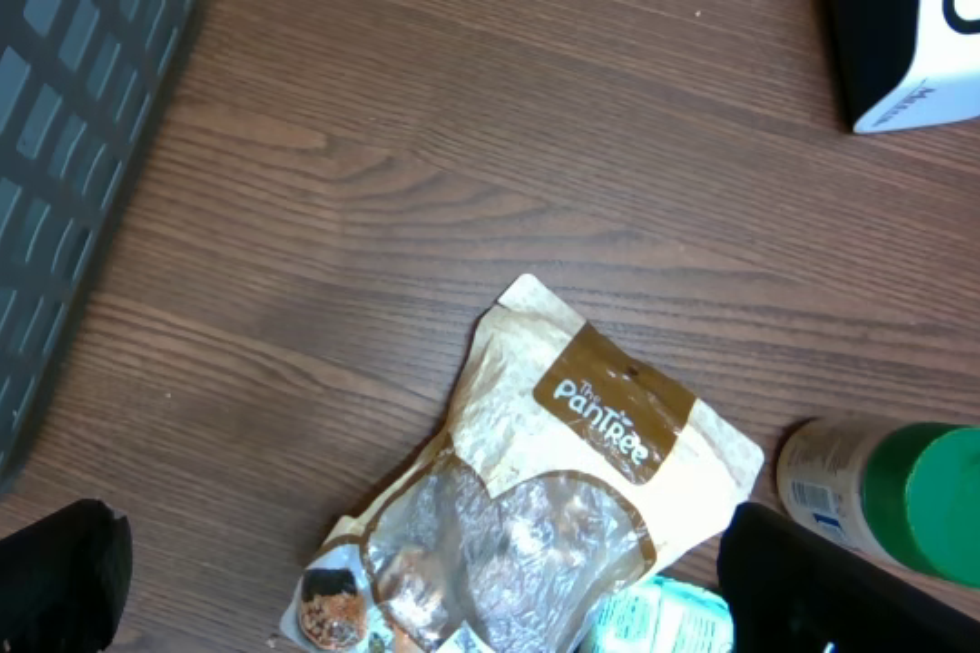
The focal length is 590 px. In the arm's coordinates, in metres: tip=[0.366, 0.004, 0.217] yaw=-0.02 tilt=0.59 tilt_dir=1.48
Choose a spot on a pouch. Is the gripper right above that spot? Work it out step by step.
Pouch: pixel (585, 436)
Spot straight below the gripper: (382, 445)
Offset right in the image ≈ 0.097 m
Offset up in the image ≈ 0.007 m
Image right, in the arm's axes = (cos(yaw), sin(yaw)) = (cos(-0.02), sin(-0.02)) = (1.000, -0.020)
Image up, in the arm's axes = (-sin(yaw), cos(yaw)) = (0.020, 1.000)
Move = offset right × image right + offset up × image up = 0.097 × (1.000, -0.020) + 0.007 × (0.020, 1.000) = (0.097, 0.005) m
Target = tip + move = (0.366, 0.004) + (0.097, 0.005) = (0.463, 0.009) m
Length of the move = √(0.097² + 0.005²) = 0.097 m
Lined up (within 0.02 m)? 0.097 ≥ 0.02, so no
